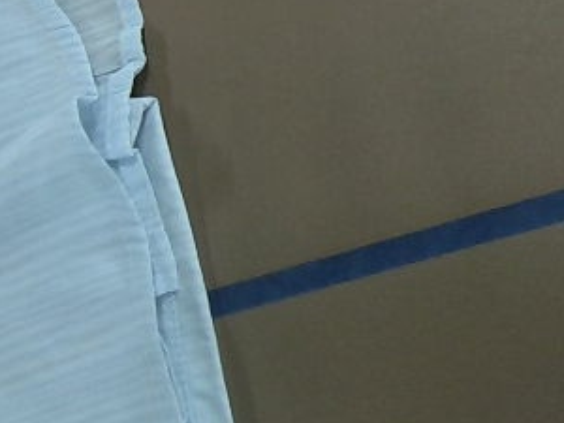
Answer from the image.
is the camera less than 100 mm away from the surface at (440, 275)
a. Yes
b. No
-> b
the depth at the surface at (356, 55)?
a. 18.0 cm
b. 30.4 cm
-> b
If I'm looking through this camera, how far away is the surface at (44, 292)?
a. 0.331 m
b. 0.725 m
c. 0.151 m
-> a
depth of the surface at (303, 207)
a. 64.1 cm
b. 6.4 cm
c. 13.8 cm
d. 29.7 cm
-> d
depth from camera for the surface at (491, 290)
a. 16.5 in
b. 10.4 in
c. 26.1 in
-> b
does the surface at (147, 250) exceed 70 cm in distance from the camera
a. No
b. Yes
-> a
